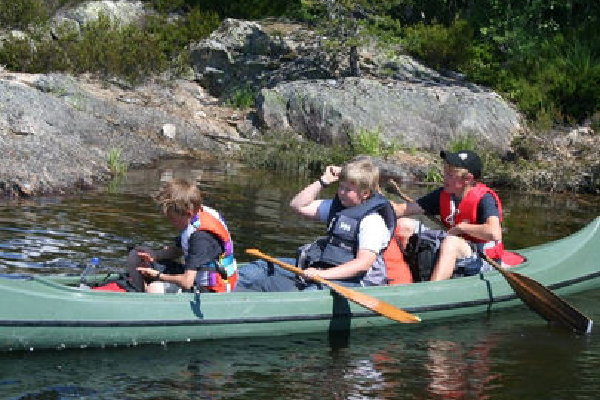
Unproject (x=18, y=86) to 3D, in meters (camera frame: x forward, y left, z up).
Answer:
(14.68, 4.00, 1.61)

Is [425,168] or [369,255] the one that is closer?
[369,255]

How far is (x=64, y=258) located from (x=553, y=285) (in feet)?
13.9

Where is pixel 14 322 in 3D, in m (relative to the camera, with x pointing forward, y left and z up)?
(6.37, 1.77, -0.76)

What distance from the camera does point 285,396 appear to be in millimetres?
6025

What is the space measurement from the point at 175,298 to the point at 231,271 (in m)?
0.48

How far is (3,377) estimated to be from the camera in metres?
6.09

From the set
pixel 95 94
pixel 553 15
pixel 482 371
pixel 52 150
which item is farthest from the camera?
pixel 553 15

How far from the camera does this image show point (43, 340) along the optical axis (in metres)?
6.51

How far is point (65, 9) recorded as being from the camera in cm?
1964

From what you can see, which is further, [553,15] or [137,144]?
[553,15]

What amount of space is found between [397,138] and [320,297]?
30.6 ft

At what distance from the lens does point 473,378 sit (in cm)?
656

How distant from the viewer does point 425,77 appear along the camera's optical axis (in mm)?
18086

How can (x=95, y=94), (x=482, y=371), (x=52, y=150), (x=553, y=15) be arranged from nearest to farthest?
1. (x=482, y=371)
2. (x=52, y=150)
3. (x=95, y=94)
4. (x=553, y=15)

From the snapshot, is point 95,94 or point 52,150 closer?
point 52,150

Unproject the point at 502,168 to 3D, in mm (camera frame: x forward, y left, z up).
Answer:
(14965, -2947, 462)

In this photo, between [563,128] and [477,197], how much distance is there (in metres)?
9.20

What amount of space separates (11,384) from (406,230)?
3432mm

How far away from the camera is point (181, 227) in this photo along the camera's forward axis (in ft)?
21.7

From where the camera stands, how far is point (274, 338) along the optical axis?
7.19m

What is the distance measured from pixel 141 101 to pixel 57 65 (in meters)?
1.56

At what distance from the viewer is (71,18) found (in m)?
19.1
